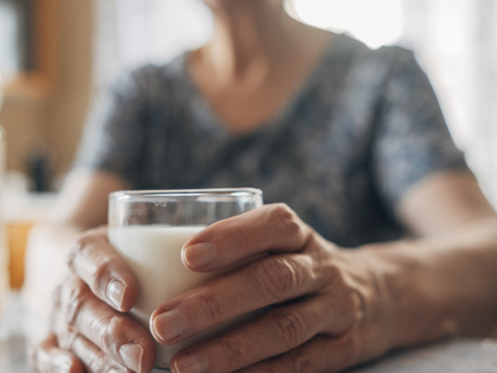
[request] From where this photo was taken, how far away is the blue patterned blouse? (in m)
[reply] 0.892 m
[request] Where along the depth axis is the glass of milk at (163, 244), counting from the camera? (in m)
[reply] 0.454 m
